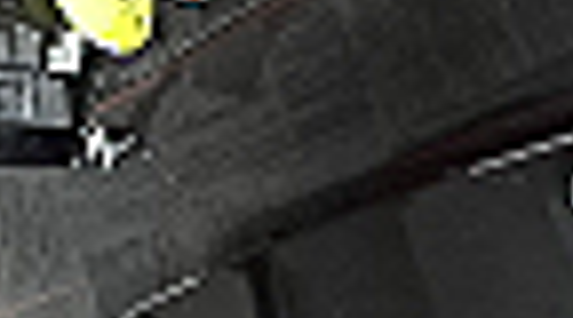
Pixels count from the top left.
how far away is the spot at (569,282) from the camera in this shot
(Unit: cm) Number only.
58.4
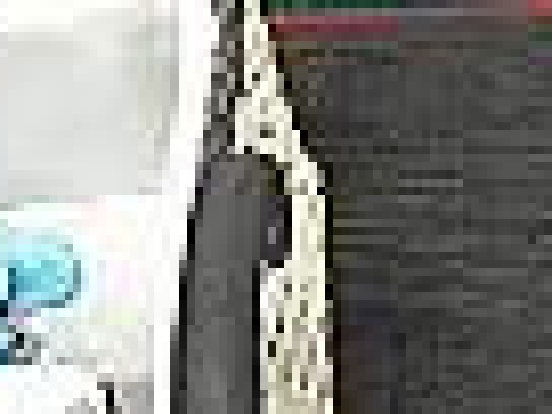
how far away is the spot at (491,77) from the camera in this shot
(Unit: cm) Number only.
35.8
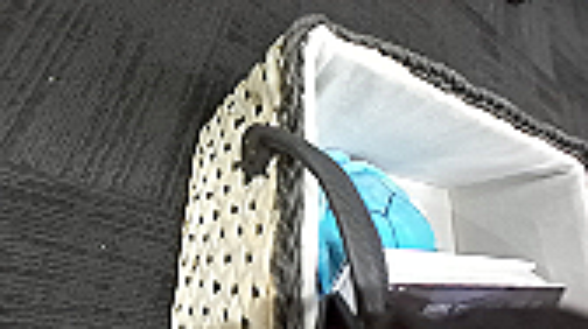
how far away is the spot at (425,260) from the camera in this shot
(Unit: cm) Number only.
23.8
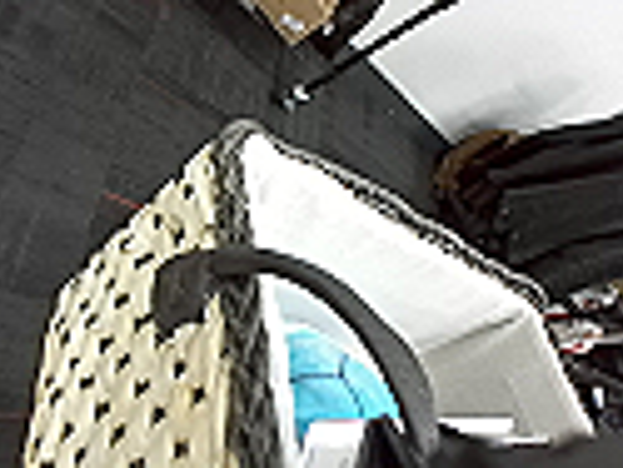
how far away is the spot at (127,201) from the camera in this shot
(Unit: cm) Number only.
97.8
